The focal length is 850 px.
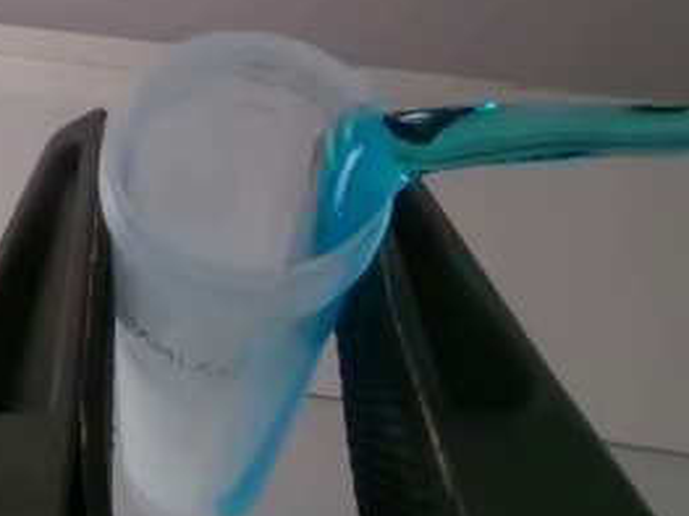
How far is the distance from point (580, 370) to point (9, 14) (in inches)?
30.53

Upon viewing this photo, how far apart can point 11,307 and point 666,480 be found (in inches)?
42.43

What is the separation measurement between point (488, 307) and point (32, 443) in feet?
0.160

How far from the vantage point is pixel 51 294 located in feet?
0.290

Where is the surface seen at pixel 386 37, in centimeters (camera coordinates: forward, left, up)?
(103.2, -4.7, 26.3)

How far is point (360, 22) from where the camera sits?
101.8 cm

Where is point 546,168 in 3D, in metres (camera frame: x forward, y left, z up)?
(0.842, -0.178, 0.084)

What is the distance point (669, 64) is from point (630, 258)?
29.5 cm

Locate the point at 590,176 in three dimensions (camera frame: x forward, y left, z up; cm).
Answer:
(84.6, -21.7, 7.7)

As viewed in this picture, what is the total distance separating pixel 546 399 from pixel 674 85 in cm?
108.4

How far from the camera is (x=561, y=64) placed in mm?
1065

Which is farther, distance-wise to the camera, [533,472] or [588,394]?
[588,394]

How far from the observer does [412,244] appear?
0.337ft

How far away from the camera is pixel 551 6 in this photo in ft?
3.368

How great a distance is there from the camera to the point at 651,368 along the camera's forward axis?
3.286 feet

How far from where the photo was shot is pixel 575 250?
902mm

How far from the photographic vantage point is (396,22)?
1.022 meters

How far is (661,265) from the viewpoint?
35.95 inches
